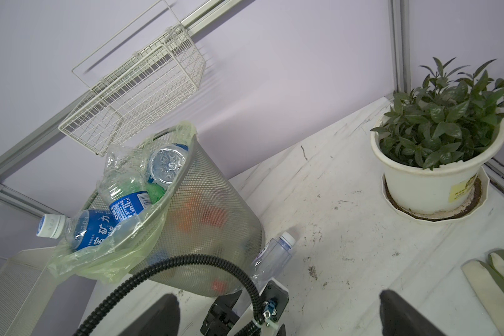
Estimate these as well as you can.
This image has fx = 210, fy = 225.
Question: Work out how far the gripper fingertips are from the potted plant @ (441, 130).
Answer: 28.6 centimetres

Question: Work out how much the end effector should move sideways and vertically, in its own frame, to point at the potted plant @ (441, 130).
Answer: 20.7 centimetres to the right, 2.3 centimetres up

